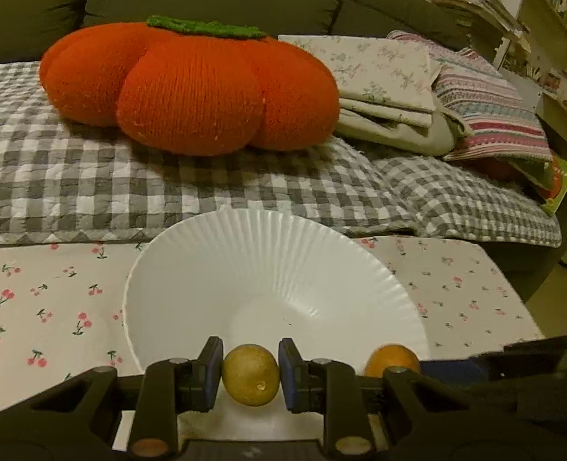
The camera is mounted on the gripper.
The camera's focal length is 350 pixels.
From the lens, the orange pumpkin cushion at (x=186, y=87) is about 10.3 in away.
From the lens, the small greenish-yellow fruit at (x=250, y=381) is about 5.1 in away.
From the lens, the checked blanket at (x=24, y=161) is about 9.6 in away.
From the lens, the point at (x=511, y=328) is about 13.2 in away.
From the lens, the point at (x=364, y=159) is about 19.5 in away.
From the lens, the point at (x=458, y=325) is about 12.7 in away.
Comparing the point at (x=248, y=74) with the point at (x=1, y=34), the object at greater depth is the point at (x=1, y=34).
